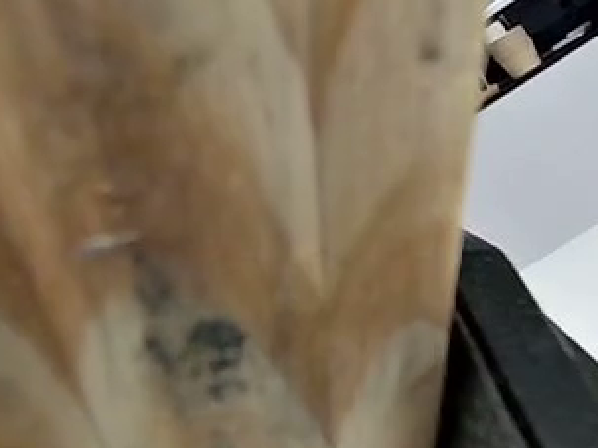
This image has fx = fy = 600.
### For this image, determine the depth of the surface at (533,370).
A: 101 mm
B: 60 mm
B

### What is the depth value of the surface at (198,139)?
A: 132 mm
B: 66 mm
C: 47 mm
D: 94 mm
C

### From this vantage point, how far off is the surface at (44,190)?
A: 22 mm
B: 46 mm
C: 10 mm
B

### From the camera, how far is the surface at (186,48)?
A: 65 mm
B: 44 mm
B

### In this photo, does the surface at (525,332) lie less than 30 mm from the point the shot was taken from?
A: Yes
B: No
B

